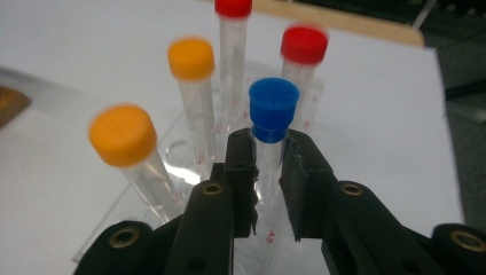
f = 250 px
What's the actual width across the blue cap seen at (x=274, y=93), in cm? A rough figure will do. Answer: About 1 centimetre.
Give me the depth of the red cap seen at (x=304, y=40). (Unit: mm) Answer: About 110 millimetres.
